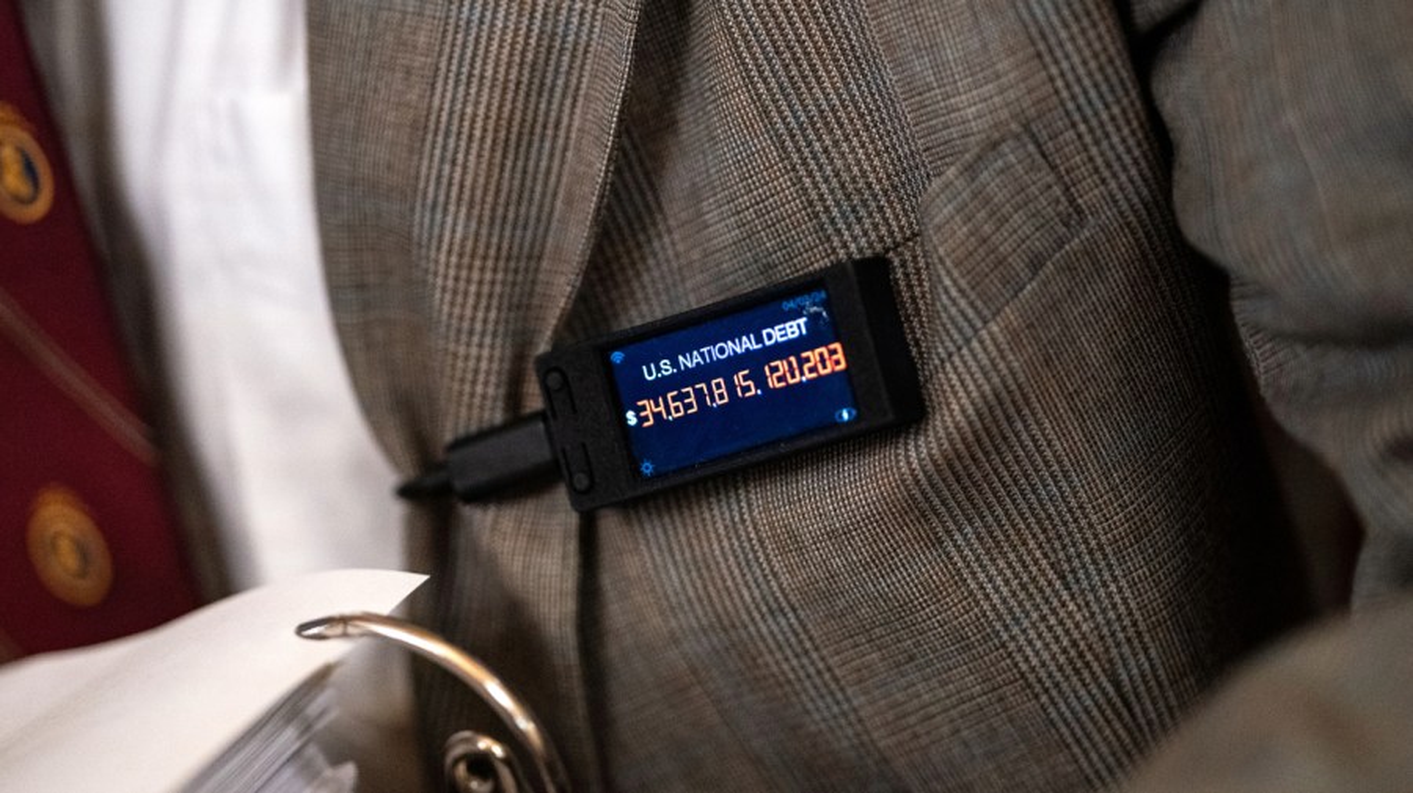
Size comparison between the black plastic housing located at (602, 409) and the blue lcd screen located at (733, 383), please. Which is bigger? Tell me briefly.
Larger one: the black plastic housing.
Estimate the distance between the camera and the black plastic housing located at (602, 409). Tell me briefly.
Estimated at 359 mm.
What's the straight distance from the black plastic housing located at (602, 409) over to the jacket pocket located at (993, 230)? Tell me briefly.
It's about 85 mm.
